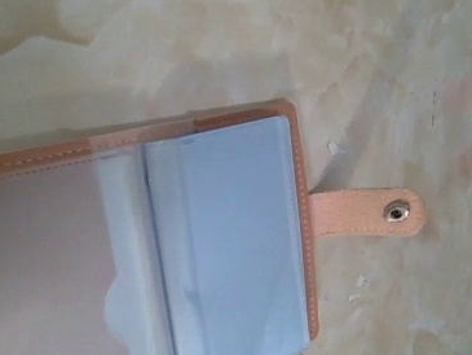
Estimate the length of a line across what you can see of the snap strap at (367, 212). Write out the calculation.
Physical size ≈ 2.2 cm
Edges: (367, 188), (368, 236)
Size in pixels = sqrt((368 - 367)^2 + (236 - 188)^2) = 48 px
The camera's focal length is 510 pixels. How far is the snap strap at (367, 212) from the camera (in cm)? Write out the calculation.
Distance from the camera = focal length * physical size / size in pixels = 510 * 2.2 / 48 = 23.4 cm
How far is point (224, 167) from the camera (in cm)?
17.5
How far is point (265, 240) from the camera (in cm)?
19.2
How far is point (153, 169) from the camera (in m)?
0.154
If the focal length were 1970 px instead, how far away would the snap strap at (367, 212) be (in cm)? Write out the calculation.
Distance from the camera = focal length * physical size / size in pixels = 1970 * 2.2 / 48 = 90.3 cm
